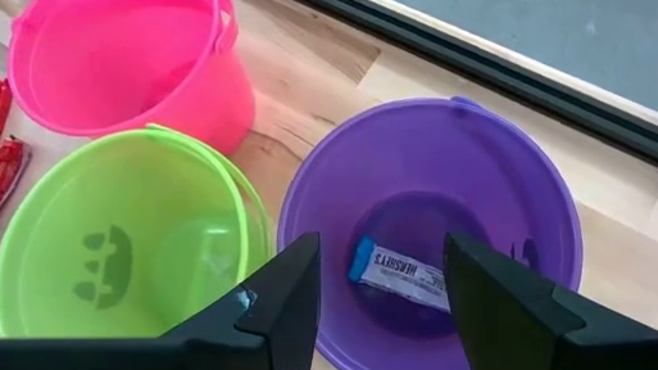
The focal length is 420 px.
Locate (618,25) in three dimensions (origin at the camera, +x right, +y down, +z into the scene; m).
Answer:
(0.890, -0.491, 1.220)

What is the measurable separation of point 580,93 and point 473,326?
0.288 m

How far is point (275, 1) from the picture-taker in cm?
40.6

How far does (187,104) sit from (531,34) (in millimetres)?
1298

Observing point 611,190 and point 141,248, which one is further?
point 141,248

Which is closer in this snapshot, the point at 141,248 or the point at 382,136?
the point at 382,136

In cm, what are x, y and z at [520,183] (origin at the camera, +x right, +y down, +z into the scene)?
(11.0, -0.1, 23.4)

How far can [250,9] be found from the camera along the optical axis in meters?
0.409

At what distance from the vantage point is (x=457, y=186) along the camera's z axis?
0.296 m

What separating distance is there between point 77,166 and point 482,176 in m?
0.251

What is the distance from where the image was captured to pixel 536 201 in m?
0.225

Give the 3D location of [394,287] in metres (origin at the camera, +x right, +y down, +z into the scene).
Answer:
(0.046, 0.071, 0.290)

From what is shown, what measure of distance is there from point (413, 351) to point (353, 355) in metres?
0.059

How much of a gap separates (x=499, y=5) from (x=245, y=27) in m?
1.185

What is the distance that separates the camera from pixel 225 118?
32.1 centimetres

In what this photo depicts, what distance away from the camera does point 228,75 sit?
11.68 inches

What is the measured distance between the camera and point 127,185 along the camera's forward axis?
0.959ft

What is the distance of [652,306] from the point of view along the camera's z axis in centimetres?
27.2

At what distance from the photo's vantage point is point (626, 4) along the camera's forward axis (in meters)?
1.235

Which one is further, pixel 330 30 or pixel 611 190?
pixel 330 30

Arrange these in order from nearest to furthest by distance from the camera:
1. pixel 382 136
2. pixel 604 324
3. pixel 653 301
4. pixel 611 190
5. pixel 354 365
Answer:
pixel 604 324, pixel 354 365, pixel 382 136, pixel 653 301, pixel 611 190

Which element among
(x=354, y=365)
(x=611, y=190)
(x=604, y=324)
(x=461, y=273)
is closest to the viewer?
(x=604, y=324)

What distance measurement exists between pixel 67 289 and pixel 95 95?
15.5 cm
